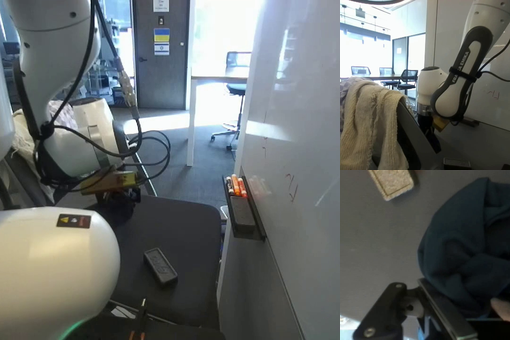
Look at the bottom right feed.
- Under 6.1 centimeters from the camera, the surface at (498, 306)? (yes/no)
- No
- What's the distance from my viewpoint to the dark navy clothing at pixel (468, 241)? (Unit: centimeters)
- 11.0 centimeters from the camera.
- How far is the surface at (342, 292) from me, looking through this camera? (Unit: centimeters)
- 38.7 centimeters.
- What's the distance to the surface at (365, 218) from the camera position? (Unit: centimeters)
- It's roughly 29.6 centimeters from the lens.
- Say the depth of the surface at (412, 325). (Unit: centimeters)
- About 37.4 centimeters from the camera.
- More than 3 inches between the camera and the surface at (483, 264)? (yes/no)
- Yes
